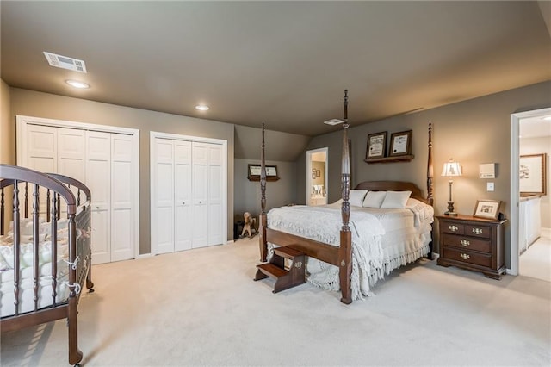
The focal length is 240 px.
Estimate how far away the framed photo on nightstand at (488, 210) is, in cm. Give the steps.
Endpoints: (475, 207), (499, 211)
Real span ≈ 34.6 cm
Span in pixels = √((499 - 475)² + (211 - 207)²) = 24 px
Distance = focal length · real span / span in pixels = 240 · 34.6 / 24 = 346.0 cm
